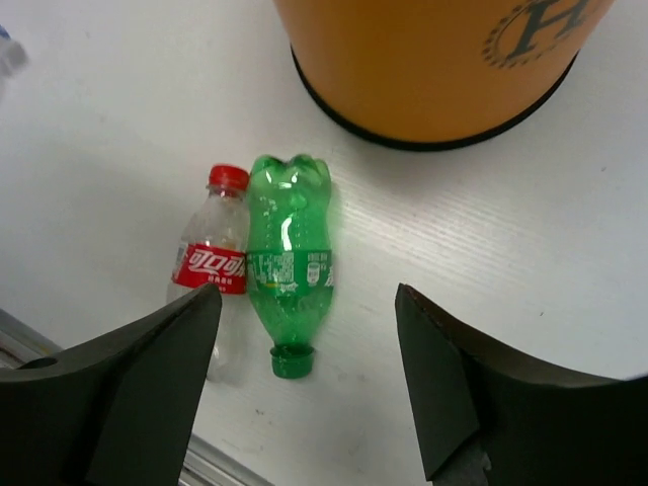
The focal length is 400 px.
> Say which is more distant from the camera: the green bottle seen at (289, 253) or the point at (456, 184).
The point at (456, 184)
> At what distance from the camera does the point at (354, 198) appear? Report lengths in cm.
31.9 centimetres
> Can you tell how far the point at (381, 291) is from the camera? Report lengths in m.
0.308 metres
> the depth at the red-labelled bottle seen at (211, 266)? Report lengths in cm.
27.2 centimetres
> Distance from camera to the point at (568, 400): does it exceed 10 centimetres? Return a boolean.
False
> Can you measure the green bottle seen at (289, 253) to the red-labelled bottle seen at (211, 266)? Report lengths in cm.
5.5 centimetres
